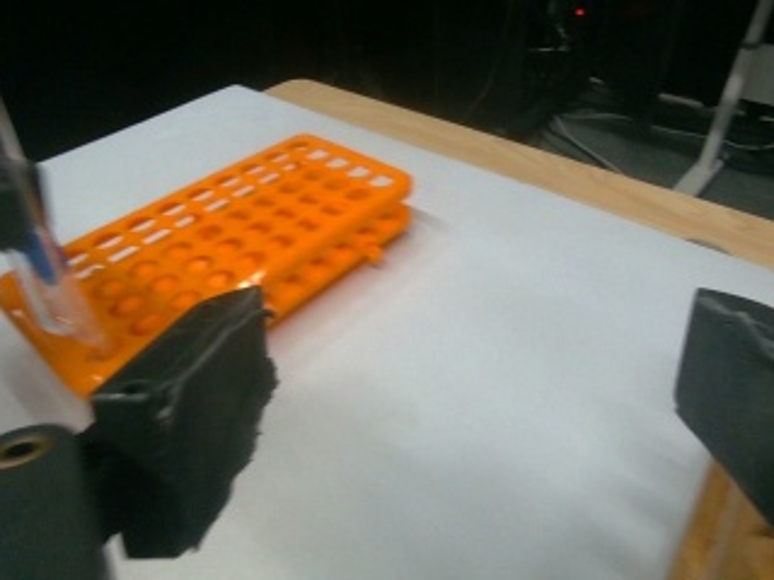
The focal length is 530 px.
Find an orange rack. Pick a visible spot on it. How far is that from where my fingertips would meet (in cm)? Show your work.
Where the fingertips would meet: at (461, 320), depth ≈ 11.2 cm
Orange rack: at (298, 211), depth ≈ 34.5 cm
Forward = object depth - fingertip depth = 34.5 - 11.2 = 23.3 cm
Right of the fingertips ≈ -8.8 cm
Down from the fingertips ≈ -5.8 cm
Distance = sqrt(forward^2 + right^2 + down^2) = sqrt(23.3^2 + (-8.8)^2 + (-5.8)^2) = 25.6 cm
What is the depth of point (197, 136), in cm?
54.0
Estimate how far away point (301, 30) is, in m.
1.520
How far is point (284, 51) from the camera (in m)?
1.477
